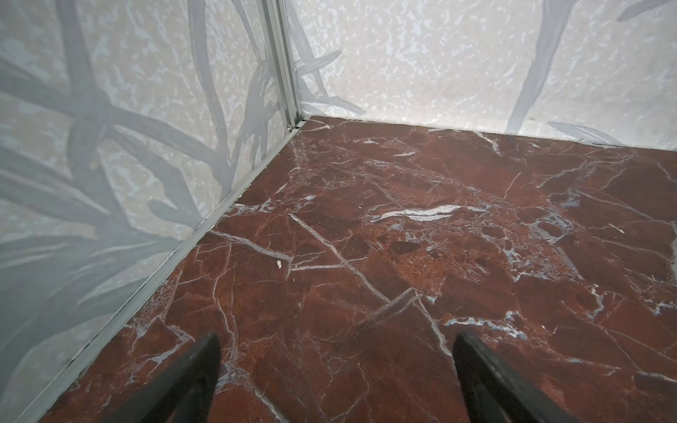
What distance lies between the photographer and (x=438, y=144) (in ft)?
1.136

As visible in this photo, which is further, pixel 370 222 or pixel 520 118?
pixel 520 118

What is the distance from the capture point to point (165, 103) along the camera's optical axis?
274 mm

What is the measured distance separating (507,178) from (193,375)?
0.340 metres

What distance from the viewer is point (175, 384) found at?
7.0 centimetres

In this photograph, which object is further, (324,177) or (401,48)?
(401,48)

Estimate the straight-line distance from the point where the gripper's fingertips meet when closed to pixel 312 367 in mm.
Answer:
92

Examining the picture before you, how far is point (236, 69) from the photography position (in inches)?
14.07

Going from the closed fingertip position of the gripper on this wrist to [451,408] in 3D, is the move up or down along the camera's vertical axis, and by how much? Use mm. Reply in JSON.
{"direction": "down", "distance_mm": 64}

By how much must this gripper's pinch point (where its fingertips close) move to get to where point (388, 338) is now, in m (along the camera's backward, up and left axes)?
(-0.083, -0.039, -0.039)

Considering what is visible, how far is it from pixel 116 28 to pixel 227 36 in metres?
0.141

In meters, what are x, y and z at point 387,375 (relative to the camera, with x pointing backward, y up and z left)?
(-0.161, -0.105, -0.034)

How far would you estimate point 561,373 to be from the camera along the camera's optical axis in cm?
15.5

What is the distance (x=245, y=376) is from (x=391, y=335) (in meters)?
0.108

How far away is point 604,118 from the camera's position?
33.6cm

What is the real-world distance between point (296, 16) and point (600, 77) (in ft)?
1.445

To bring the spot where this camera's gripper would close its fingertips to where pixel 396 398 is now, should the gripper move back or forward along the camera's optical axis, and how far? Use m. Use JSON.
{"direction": "forward", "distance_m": 0.059}

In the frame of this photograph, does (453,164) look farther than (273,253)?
Yes

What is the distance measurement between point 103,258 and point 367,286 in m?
0.269

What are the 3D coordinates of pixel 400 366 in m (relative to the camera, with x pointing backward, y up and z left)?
(-0.164, -0.101, -0.043)

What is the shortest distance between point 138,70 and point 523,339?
1.343ft

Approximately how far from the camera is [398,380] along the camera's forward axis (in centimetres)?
15.9

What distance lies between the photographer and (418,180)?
0.297 meters

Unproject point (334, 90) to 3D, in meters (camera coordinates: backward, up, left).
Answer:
(-0.443, 0.210, 0.006)

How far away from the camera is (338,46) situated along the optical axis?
1.291ft
